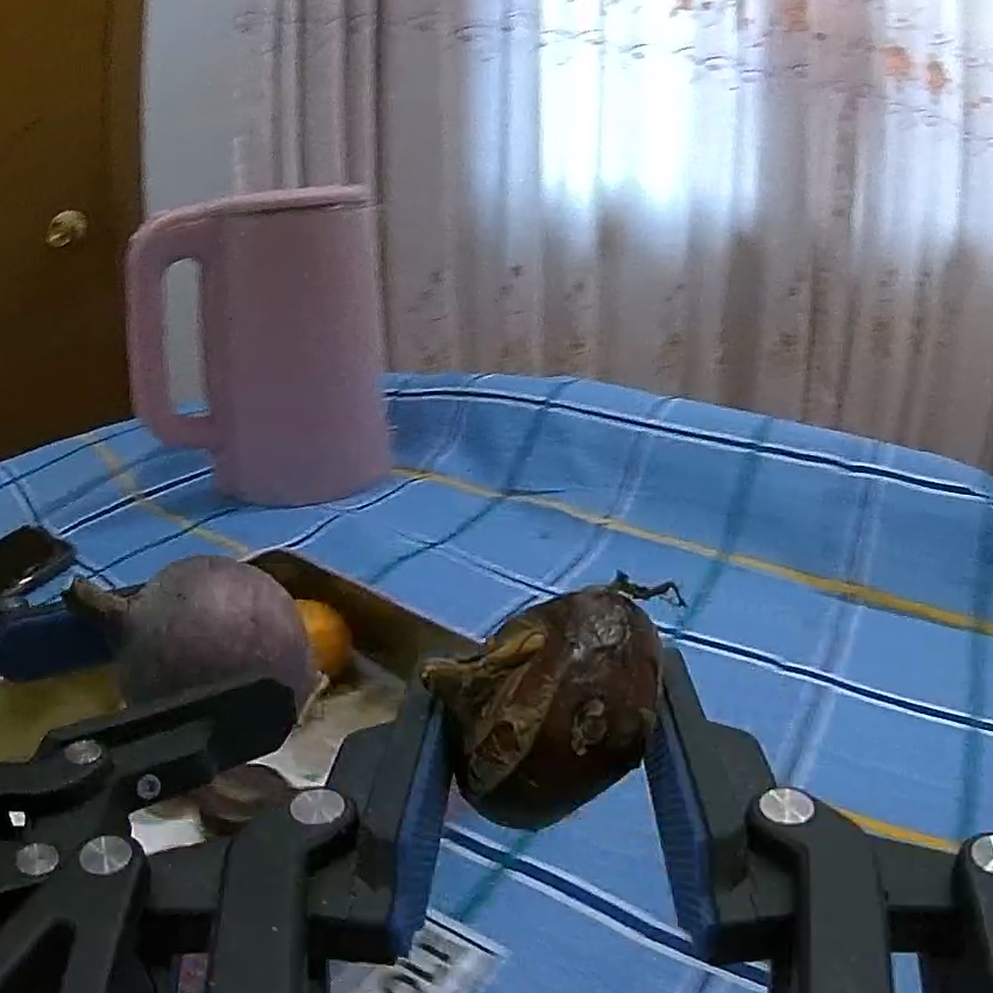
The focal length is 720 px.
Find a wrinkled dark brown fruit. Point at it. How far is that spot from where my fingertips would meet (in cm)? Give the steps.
Where the fingertips would meet: pixel (548, 682), depth ≈ 12.9 cm
Wrinkled dark brown fruit: pixel (557, 704), depth ≈ 9.2 cm
Forward = object depth - fingertip depth = 9.2 - 12.9 = -3.7 cm
Right of the fingertips ≈ 0.1 cm
Down from the fingertips ≈ -0.8 cm
Total distance = √(forward² + right² + down²) = √((-3.7)² + 0.1² + (-0.8)²) = 3.8 cm
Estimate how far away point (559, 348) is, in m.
1.246
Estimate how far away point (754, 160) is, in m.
1.293
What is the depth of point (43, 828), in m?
0.082
